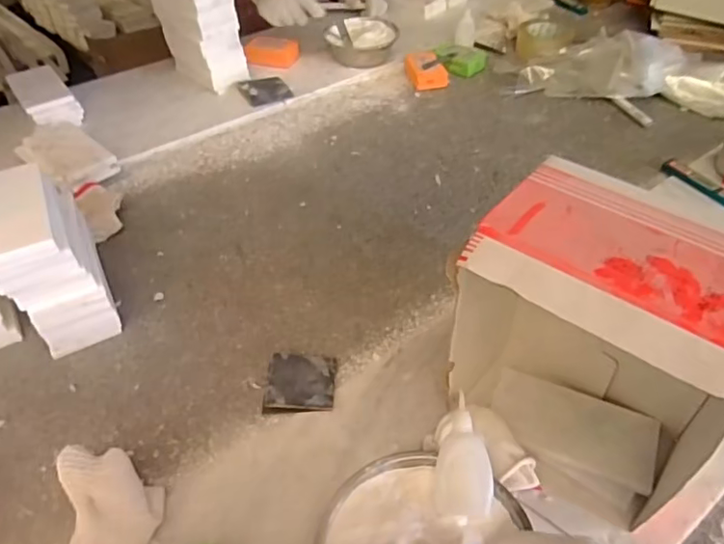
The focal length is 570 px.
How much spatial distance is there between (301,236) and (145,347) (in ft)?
0.811

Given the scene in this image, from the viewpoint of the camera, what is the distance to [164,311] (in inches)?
27.30

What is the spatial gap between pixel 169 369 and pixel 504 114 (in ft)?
2.323

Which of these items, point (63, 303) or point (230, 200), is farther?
point (230, 200)

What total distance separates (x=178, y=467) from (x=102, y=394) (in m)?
0.131

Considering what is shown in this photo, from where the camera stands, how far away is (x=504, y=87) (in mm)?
1084

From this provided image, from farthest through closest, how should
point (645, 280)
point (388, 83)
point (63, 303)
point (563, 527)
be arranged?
point (388, 83), point (63, 303), point (563, 527), point (645, 280)

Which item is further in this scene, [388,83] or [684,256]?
[388,83]

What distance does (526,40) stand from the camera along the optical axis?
3.866 ft

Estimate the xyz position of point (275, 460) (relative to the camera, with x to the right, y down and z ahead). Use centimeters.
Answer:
(-8.1, 17.7, 53.7)

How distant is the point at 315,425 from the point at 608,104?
0.813m

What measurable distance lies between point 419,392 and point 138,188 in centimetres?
55.6

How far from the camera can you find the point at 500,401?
54.4 centimetres

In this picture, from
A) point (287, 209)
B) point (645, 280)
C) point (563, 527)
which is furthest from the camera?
point (287, 209)

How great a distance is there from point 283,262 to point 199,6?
0.524 metres

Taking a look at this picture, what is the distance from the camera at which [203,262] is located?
2.474ft

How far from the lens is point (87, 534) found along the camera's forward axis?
464mm

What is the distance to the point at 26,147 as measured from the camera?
35.63 inches

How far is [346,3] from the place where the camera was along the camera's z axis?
128.0cm

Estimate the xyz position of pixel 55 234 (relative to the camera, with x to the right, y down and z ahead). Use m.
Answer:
(-0.301, -0.037, 0.570)

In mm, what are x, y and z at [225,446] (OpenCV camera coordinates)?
(-133, 169, 557)

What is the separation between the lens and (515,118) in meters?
0.985

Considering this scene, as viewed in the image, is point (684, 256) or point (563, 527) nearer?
point (684, 256)
